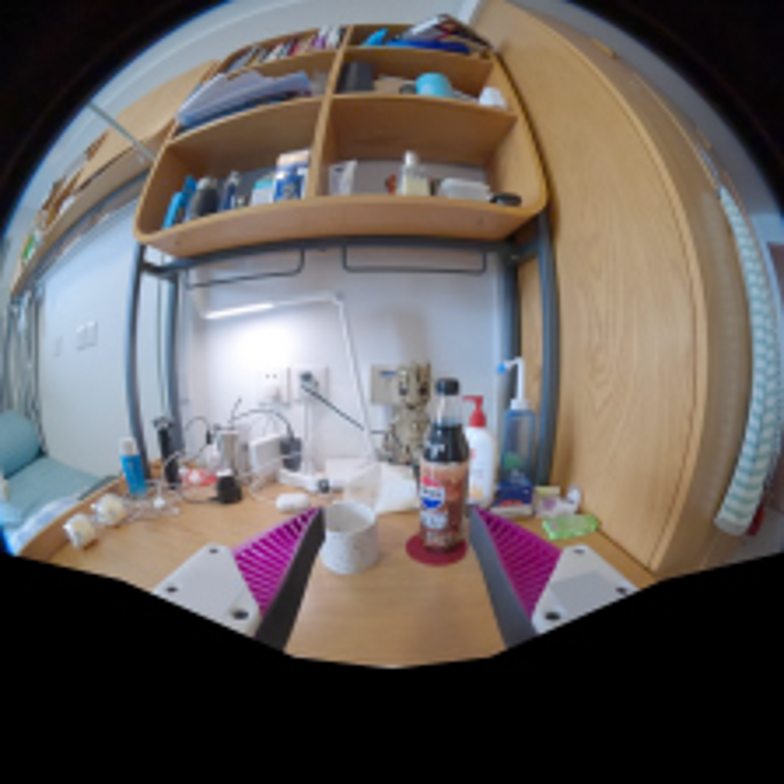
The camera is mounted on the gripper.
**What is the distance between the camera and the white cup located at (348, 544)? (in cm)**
33

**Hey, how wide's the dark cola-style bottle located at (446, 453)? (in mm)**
57

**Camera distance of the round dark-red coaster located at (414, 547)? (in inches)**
16

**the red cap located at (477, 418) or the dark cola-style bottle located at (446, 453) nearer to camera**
dark cola-style bottle

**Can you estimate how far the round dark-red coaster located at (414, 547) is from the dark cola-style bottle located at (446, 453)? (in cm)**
16

